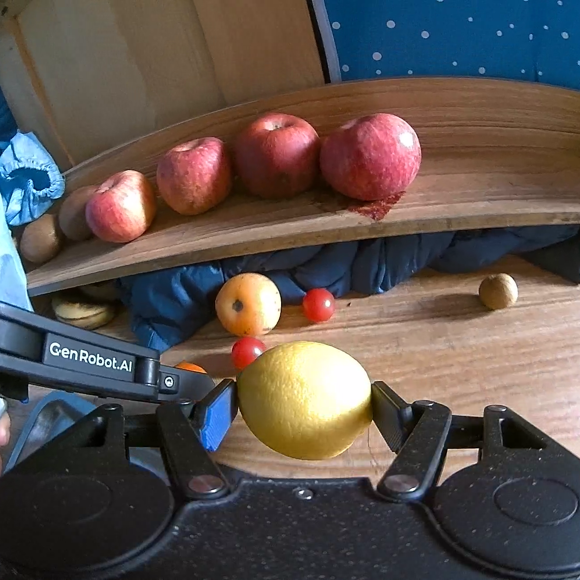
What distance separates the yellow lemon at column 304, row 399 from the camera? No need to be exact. Along the camera's viewing axis, the yellow lemon at column 304, row 399 is 11 centimeters out.
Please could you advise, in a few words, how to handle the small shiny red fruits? Grip gently to avoid crushing them.
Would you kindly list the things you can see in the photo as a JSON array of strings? ["black gripper", "yellow lemon", "red apples", "small red tomato-like fruits", "round yellow-orange fruit", "brown round fruits", "curved wooden shelf", "wooden surface", "dark blue puffy fabric", "light blue material", "blue fabric with white dots"]
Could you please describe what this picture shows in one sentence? A black gripper holds a yellow lemon over a wooden surface, with four red apples lined up on a curved wooden shelf behind it and other small fruits scattered around.
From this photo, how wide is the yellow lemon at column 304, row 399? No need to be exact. The yellow lemon at column 304, row 399 measures 5 centimeters across.
